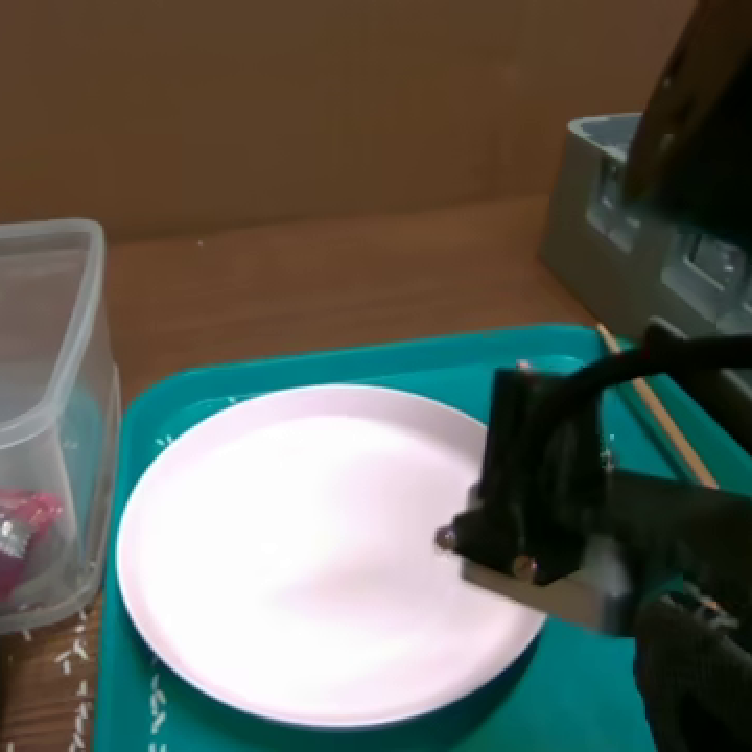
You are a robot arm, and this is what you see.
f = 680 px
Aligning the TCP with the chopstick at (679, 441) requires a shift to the right.
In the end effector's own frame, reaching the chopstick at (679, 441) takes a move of 18.4cm to the right, 10.7cm down and 22.2cm forward.
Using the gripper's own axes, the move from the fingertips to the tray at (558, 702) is 8.7cm to the right, 13.9cm down and 9.5cm forward.
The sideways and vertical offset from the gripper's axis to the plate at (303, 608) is 0.5cm to the left and 13.2cm down.
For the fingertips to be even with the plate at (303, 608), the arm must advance 13.4cm.
